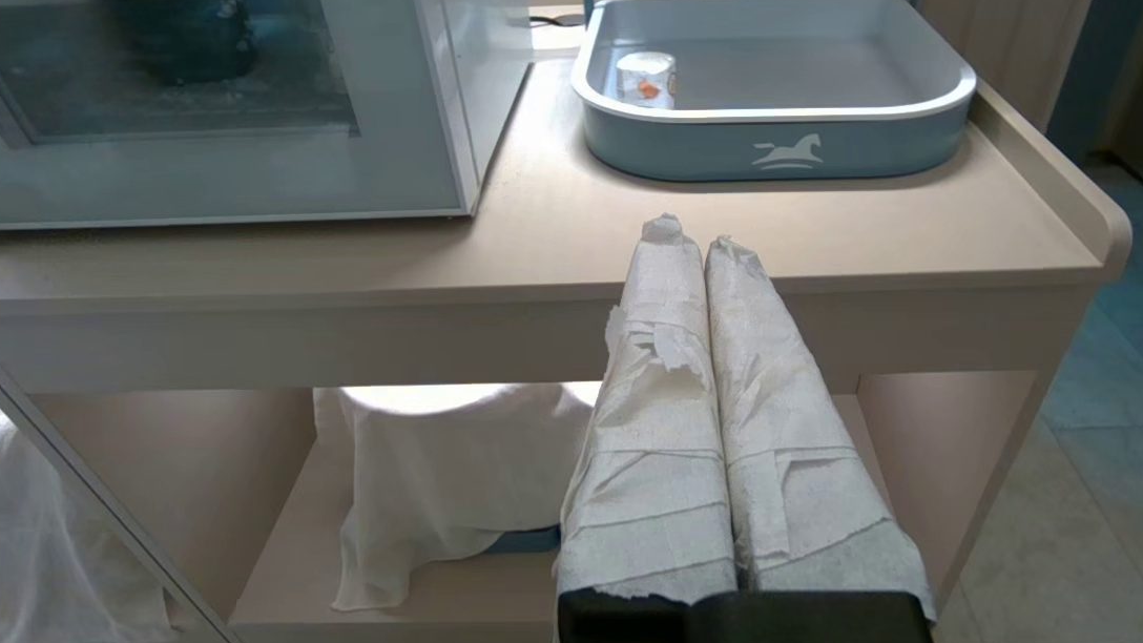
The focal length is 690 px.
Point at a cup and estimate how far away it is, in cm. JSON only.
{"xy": [644, 76], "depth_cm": 58.1}
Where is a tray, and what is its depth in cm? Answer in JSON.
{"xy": [788, 146], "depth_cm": 54.0}
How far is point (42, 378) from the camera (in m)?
0.529
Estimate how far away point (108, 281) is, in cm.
48.2
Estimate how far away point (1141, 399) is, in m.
1.463
